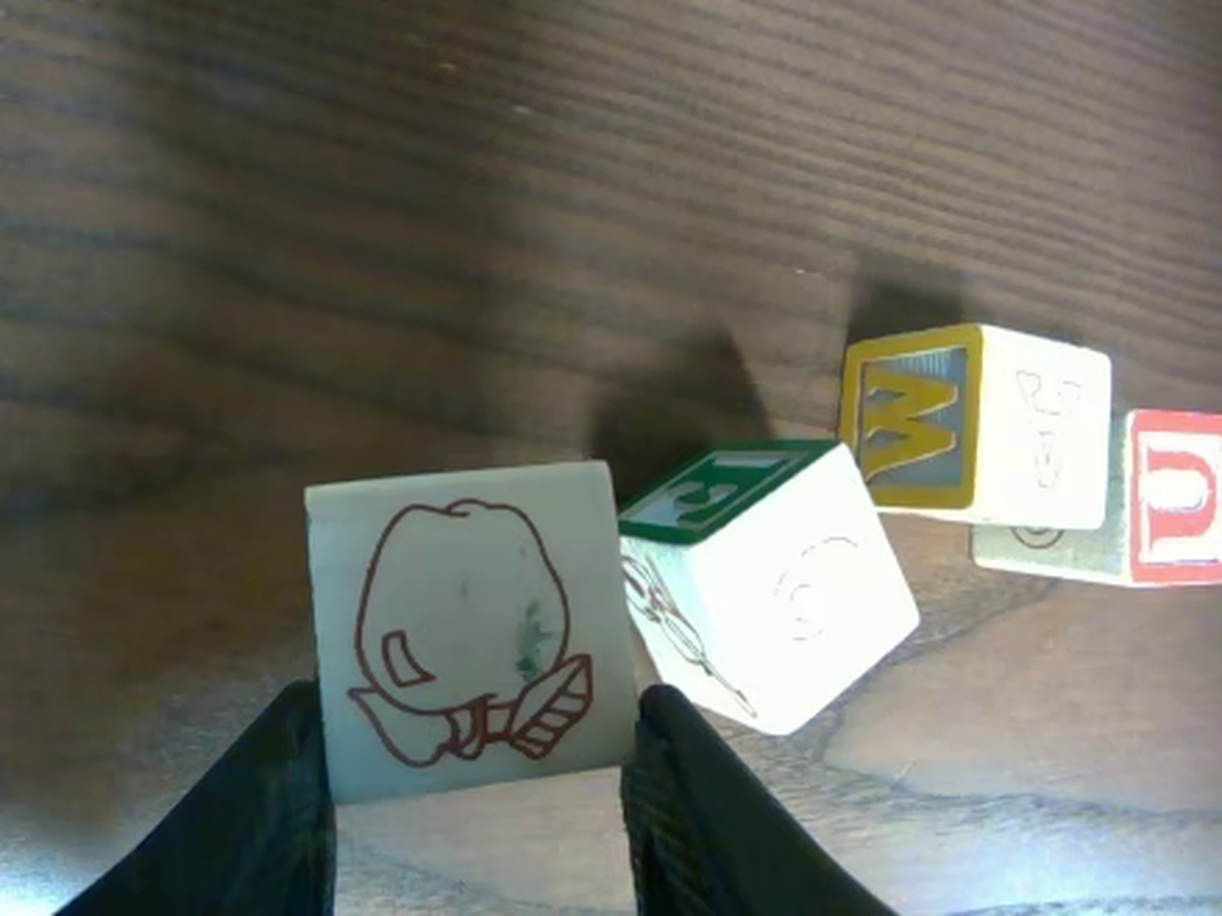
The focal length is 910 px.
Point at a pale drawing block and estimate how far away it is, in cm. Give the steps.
Location: (975, 399)
Opposite edges: (968, 519), (980, 327)
Size in the image = √((980 − 968)² + (519 − 327)²) = 192 px
True size ≈ 3.0 cm
Distance = focal length × true size ÷ size in the image = 910 × 3.0 ÷ 192 = 14.2 cm
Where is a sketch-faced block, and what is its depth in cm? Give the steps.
Location: (769, 599)
Opposite edges: (700, 460), (827, 702)
Size in the image = √((827 − 700)² + (702 − 460)²) = 273 px
True size ≈ 3.9 cm
Distance = focal length × true size ÷ size in the image = 910 × 3.9 ÷ 273 = 13.0 cm
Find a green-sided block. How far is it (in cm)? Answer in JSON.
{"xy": [708, 494], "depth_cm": 13.2}
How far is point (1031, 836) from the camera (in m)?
0.182
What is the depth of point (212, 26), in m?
0.125
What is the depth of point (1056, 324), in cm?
19.0
